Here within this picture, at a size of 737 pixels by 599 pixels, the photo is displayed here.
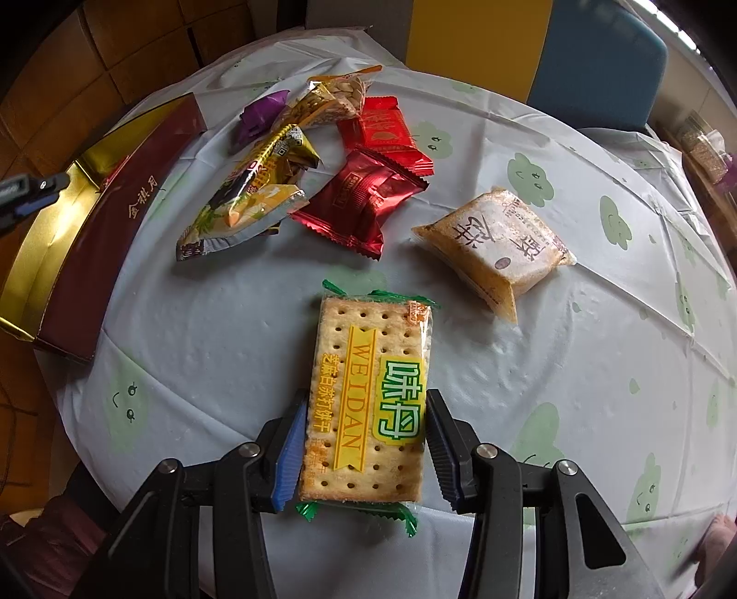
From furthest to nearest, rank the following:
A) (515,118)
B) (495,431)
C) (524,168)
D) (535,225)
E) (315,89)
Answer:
(515,118), (524,168), (315,89), (535,225), (495,431)

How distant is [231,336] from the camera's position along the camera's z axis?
13.4 centimetres

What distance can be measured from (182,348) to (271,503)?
0.108 metres

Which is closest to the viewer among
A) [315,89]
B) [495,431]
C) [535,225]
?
[495,431]

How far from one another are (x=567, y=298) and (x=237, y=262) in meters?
0.201

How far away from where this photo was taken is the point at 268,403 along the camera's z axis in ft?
0.403

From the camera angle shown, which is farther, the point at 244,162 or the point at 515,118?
the point at 515,118

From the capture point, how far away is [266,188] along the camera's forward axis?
0.432ft

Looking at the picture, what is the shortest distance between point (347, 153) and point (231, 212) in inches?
4.26

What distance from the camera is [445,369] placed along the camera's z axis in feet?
0.426

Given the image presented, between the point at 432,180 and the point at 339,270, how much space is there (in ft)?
0.315

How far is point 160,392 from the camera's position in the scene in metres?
0.122

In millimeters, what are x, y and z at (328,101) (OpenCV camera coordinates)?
(-27, -159, 157)

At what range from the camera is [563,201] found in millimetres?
175

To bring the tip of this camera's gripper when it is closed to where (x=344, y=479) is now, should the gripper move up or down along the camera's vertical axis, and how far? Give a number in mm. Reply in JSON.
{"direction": "down", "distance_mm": 22}

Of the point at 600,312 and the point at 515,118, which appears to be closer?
the point at 600,312

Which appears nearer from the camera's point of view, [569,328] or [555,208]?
[569,328]

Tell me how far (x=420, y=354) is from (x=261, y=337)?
0.077 meters

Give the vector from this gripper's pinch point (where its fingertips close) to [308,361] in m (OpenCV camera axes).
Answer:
(-0.028, -0.018, 0.001)

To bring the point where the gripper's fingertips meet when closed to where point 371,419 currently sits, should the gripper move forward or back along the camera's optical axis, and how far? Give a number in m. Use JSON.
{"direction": "back", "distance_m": 0.026}

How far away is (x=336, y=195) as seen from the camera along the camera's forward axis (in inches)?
5.51

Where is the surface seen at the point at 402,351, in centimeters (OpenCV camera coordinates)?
(1.5, 1.2, 11.5)

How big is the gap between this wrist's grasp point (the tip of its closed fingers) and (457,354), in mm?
48

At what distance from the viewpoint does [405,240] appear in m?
0.156

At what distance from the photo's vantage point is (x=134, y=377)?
0.124m

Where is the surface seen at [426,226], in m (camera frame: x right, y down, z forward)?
(0.032, -0.050, 0.140)

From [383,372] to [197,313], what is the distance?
108 mm
